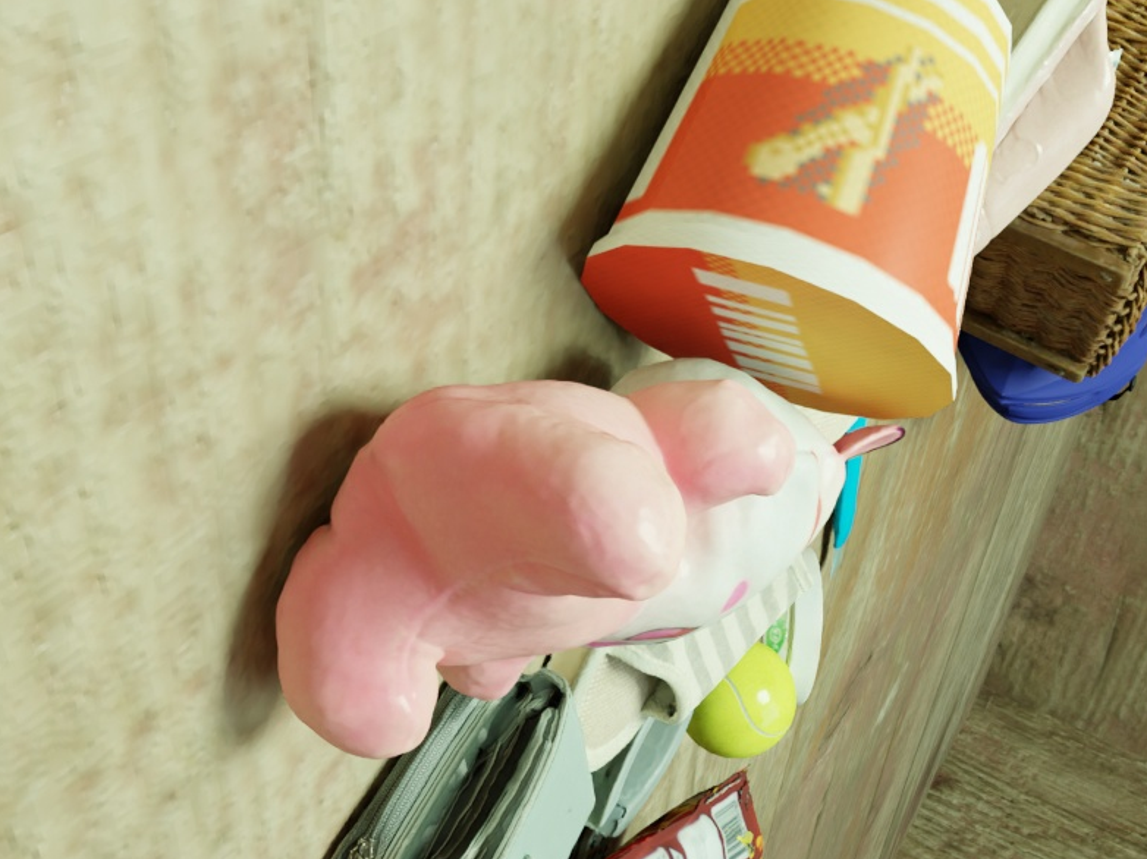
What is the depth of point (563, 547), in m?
0.369
